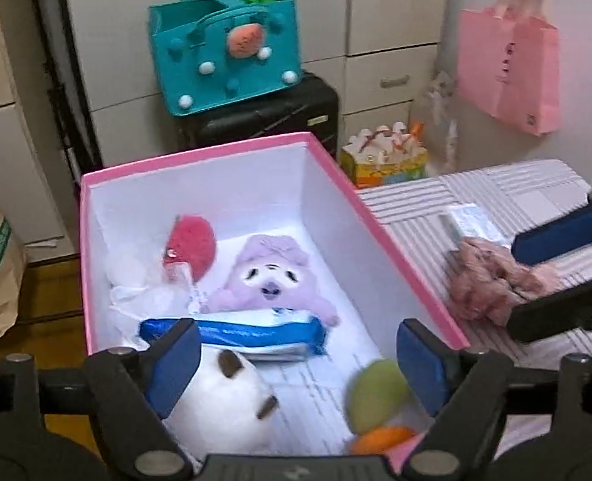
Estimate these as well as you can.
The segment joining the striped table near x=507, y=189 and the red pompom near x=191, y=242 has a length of 39.0 cm.
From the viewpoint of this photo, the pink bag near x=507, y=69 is 101.8 cm away.
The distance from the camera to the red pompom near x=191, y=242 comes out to 39.9 cm.
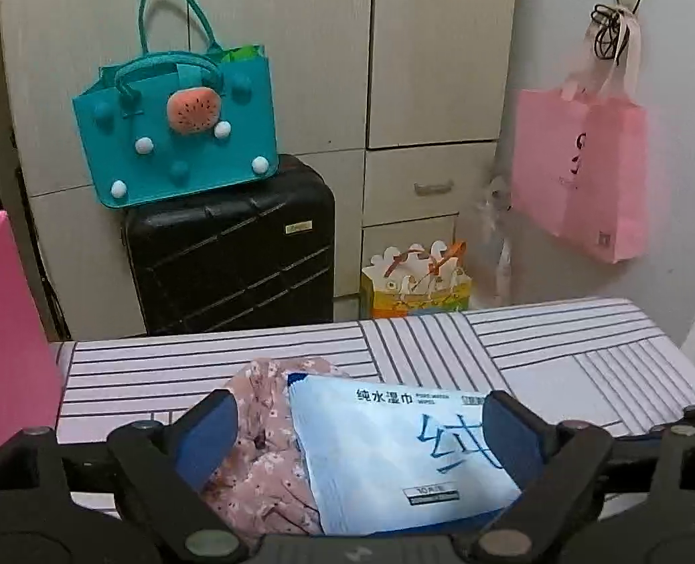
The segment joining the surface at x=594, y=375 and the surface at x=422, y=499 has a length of 17.8 cm.
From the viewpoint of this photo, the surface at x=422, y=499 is 16.1 cm away.
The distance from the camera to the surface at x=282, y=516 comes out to 15.6 cm.
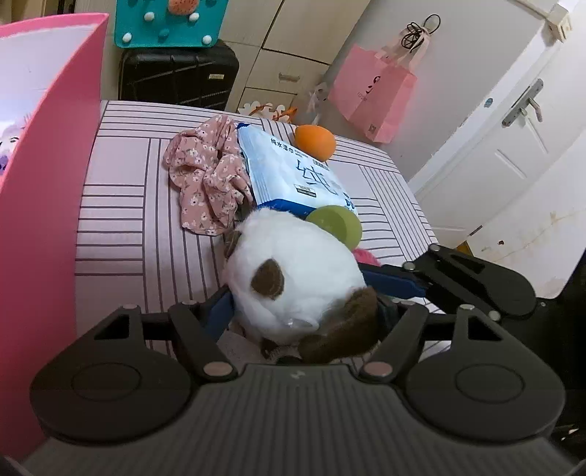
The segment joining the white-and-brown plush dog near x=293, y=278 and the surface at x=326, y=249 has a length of 2.4 cm.
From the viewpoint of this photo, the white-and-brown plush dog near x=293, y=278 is 12.2 cm away.
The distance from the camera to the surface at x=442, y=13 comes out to 59.0 cm.
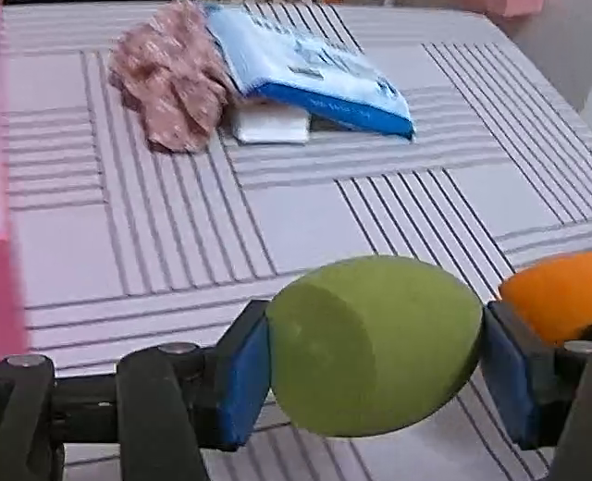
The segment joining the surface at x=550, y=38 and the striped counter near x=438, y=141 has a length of 68.3 cm.
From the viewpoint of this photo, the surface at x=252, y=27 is 38.7 cm away.
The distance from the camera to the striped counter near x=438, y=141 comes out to 43.0 cm.
